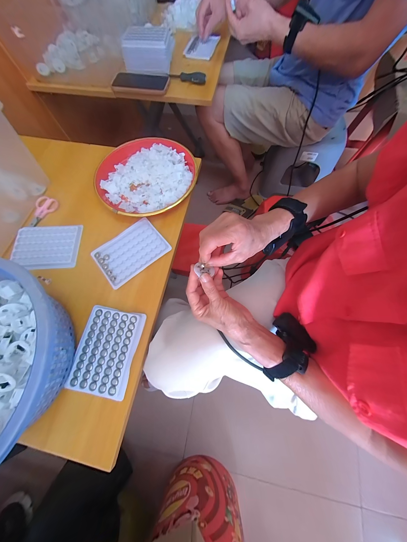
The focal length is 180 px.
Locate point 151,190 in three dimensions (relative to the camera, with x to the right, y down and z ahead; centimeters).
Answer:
(-11.5, -17.7, 39.1)

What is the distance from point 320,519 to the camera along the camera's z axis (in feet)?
2.430

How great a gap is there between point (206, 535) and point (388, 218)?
0.678 meters

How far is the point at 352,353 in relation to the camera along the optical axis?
190mm

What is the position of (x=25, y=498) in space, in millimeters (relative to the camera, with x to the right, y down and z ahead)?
(-607, 776, 608)

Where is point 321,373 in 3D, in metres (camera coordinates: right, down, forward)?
(0.163, 0.142, 0.247)

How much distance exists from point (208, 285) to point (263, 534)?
1130mm

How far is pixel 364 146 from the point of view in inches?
28.70

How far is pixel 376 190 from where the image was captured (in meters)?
0.219

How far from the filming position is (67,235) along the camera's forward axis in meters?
0.359

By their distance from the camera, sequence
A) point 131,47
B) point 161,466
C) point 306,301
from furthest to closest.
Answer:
point 161,466
point 131,47
point 306,301

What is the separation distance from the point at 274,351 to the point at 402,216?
207mm

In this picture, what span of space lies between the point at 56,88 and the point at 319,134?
862mm

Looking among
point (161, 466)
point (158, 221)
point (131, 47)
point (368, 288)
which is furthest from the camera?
point (161, 466)

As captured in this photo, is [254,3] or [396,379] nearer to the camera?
[396,379]

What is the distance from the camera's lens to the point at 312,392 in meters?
0.239

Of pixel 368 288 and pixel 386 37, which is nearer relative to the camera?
pixel 368 288

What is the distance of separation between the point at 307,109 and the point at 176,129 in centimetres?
80.3

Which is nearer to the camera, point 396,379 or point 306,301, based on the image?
point 396,379

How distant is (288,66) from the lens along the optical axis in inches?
23.29

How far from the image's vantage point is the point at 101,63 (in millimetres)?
540

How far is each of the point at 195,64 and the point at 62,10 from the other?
17.13 inches

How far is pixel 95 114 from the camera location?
0.674 m
